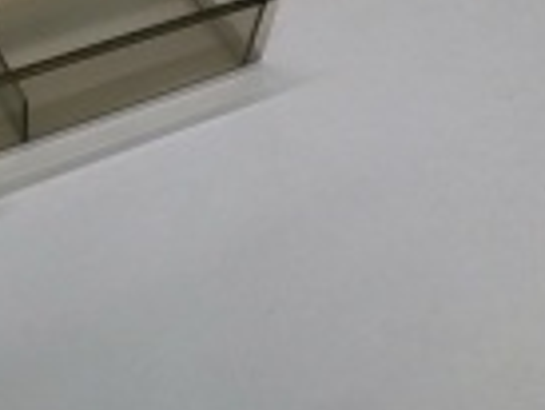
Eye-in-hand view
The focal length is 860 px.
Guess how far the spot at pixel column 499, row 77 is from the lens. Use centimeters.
Maybe 27.8 centimeters.
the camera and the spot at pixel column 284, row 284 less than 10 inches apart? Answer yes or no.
Yes.
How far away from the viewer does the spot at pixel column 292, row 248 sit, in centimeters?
22.6 centimeters, roughly.
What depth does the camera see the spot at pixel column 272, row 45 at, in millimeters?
Its depth is about 265 millimeters.
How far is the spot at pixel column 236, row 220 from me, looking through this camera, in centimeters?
I'd say 22.7 centimeters.
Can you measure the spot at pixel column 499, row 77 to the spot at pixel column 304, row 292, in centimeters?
Looks like 10.7 centimeters.
